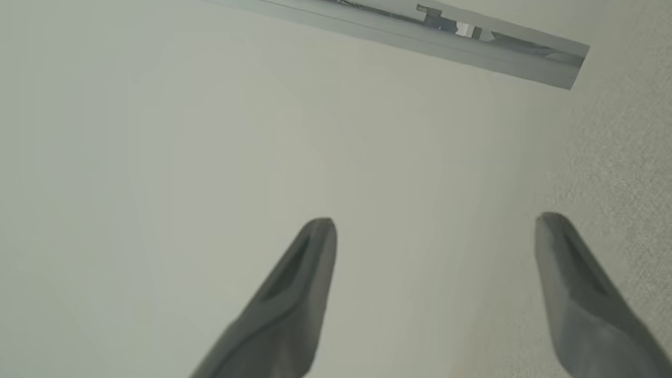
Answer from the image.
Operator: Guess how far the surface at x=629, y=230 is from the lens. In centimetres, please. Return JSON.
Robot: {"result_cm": 25.7}
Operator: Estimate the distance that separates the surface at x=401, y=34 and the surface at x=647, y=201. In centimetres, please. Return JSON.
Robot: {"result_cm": 47.5}
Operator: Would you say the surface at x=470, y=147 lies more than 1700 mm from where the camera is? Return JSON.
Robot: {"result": false}
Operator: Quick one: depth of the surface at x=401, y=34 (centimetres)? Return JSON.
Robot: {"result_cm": 66.0}
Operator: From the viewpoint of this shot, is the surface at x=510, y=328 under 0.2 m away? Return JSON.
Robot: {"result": false}
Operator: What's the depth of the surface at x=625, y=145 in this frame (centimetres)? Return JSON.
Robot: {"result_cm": 28.4}
